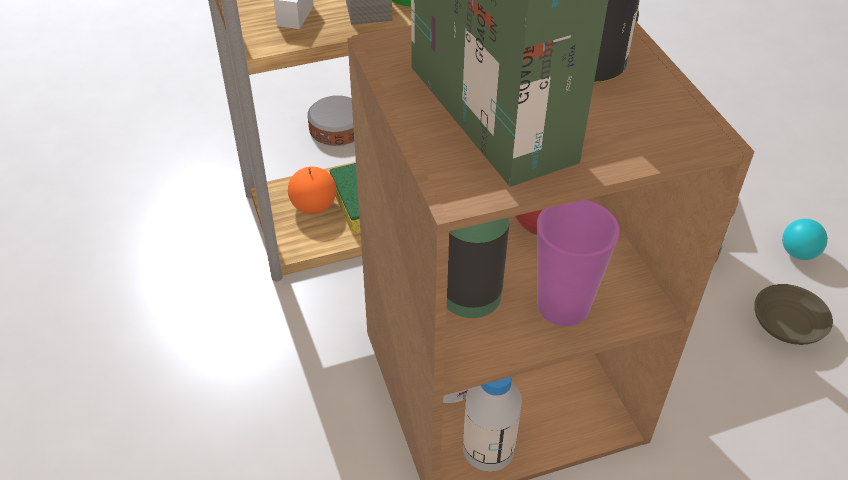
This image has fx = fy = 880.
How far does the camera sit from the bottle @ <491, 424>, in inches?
roughly 33.7 inches
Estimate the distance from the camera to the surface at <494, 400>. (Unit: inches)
roughly 33.3 inches
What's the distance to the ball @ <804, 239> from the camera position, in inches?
roughly 43.6 inches
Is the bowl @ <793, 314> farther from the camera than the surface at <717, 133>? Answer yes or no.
yes
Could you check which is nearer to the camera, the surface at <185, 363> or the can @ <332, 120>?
the surface at <185, 363>
